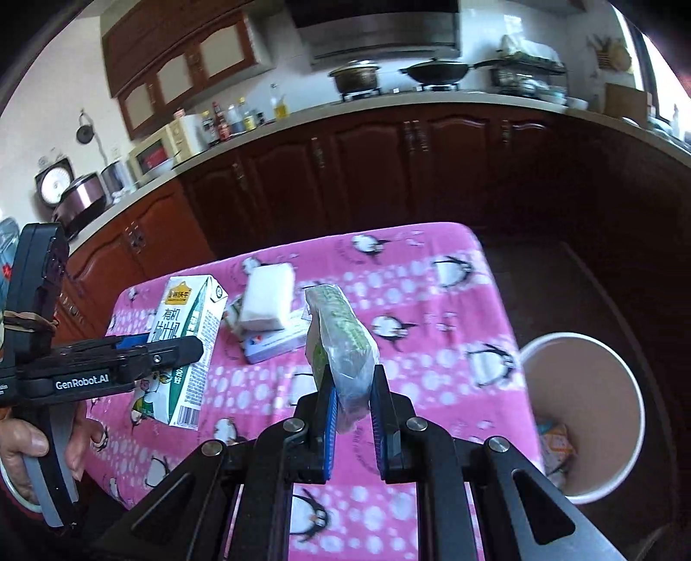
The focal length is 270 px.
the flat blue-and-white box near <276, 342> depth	320 millimeters
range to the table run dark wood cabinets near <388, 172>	1074 millimeters
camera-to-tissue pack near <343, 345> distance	111 millimeters
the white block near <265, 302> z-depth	327 millimeters
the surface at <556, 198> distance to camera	1004 millimeters
